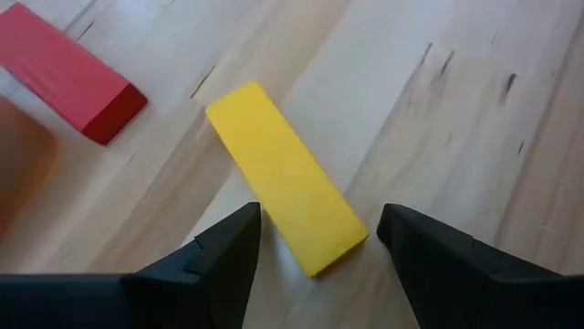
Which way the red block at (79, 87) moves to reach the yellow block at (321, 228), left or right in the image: right.
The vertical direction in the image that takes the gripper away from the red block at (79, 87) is down.
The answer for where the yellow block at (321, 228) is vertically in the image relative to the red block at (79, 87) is down.
